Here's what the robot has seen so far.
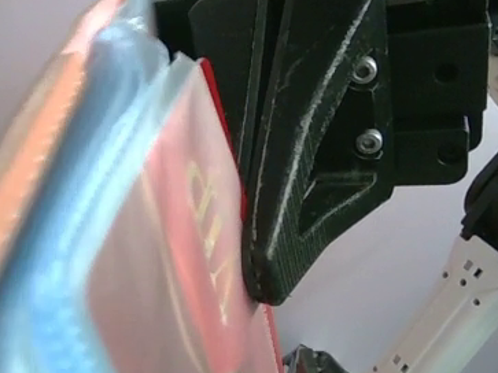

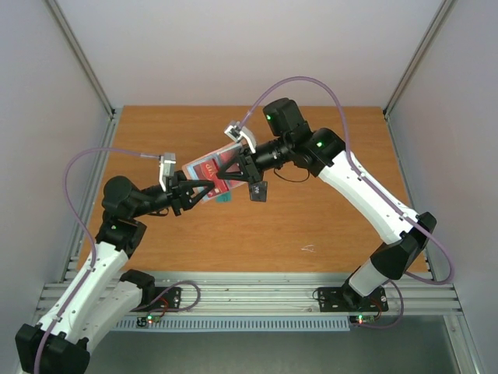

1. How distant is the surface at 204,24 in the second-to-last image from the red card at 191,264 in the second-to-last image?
0.087 meters.
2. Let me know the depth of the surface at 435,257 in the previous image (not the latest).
0.789 meters.
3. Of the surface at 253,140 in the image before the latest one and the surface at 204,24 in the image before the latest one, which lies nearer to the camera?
The surface at 253,140 in the image before the latest one.
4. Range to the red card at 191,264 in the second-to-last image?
0.072 meters.
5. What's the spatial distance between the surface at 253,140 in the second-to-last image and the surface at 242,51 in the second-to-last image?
0.028 meters.
